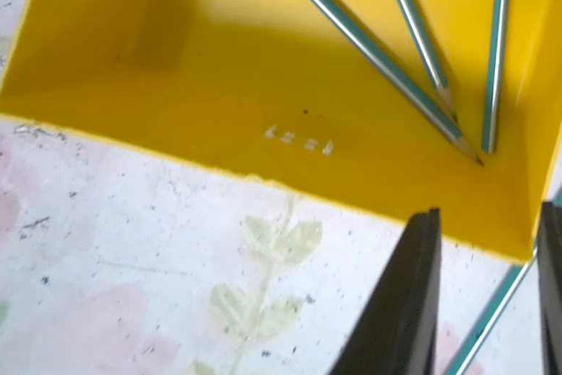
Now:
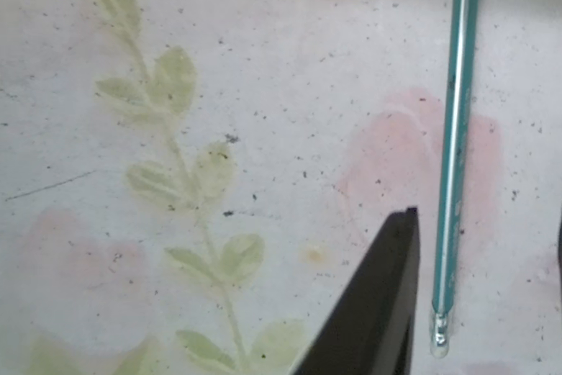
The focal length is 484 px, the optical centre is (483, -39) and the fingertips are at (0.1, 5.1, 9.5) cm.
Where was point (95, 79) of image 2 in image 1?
[247, 212]
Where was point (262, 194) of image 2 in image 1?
[301, 350]
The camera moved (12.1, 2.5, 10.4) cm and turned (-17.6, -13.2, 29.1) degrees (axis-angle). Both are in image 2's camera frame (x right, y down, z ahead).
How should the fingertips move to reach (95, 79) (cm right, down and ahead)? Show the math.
Same point in image 1: (247, 212)
Lens distortion: small
Without the rotation = (247, 212) rotated by (17.6, 13.2, -29.1) degrees = (479, 84)
Shift in x = 479 − 95 = 384 px
Pixels from centre = 479 − 483 = -4 px
Depth = (focal length × move right − pixels from centre × move ahead) ÷ shift = (484 × 12.1 − (-4) × 10.4) ÷ 384 = (5856.4 − (-41.6)) ÷ 384 = 5898 ÷ 384 = 15.4 cm
Right of the camera ≈ -12.4 cm
Down from the camera ≈ 3.5 cm
From the fingertips = (right, down, depth) − fingertips = (-12.4, 3.5, 15.4) − (0.1, 5.1, 9.5) = (-12.5, -1.6, 5.9) cm
Would closing now pinch that exact spot? no
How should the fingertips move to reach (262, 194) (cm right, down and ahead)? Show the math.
Same point in image 1: (301, 350)
Lens distortion: small
Without the rotation = (301, 350) rotated by (17.6, 13.2, -29.1) degrees = (574, 154)
Shift in x = 574 − 262 = 312 px
Pixels from centre = 574 − 483 = 91 px
Depth = (focal length × move right − pixels from centre × move ahead) ÷ shift = (484 × 12.1 − 91 × 10.4) ÷ 312 = (5856.4 − 946.4) ÷ 312 = 4910 ÷ 312 = 15.7 cm
Right of the camera ≈ -7.2 cm
Down from the camera ≈ 7.1 cm
From the fingertips = (right, down, depth) − fingertips = (-7.2, 7.1, 15.7) − (0.1, 5.1, 9.5) = (-7.3, 2.0, 6.2) cm
Would closing now pinch that exact spot? no
